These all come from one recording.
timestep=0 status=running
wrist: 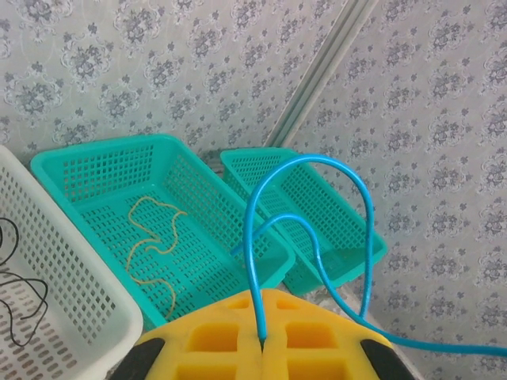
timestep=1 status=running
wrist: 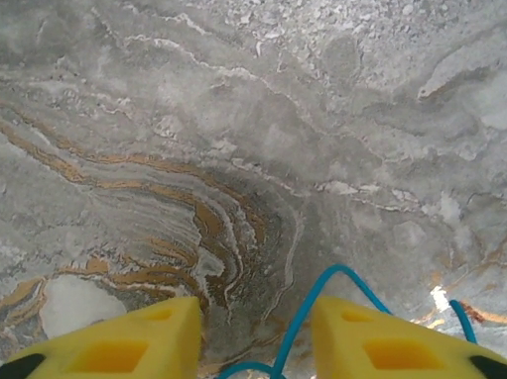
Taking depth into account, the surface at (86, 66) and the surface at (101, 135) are 1.8 centimetres apart.
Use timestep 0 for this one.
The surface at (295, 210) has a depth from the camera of 80.2 centimetres.
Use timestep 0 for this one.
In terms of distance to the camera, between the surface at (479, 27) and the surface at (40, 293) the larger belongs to the surface at (479, 27).
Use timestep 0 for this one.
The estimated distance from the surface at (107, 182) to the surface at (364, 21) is 61.1 centimetres.
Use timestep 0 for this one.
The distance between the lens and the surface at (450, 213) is 59.2 centimetres.
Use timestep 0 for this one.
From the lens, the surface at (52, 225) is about 37.4 centimetres away.
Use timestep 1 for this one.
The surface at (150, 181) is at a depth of 10.2 centimetres.
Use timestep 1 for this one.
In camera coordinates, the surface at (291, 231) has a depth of 10.6 centimetres.
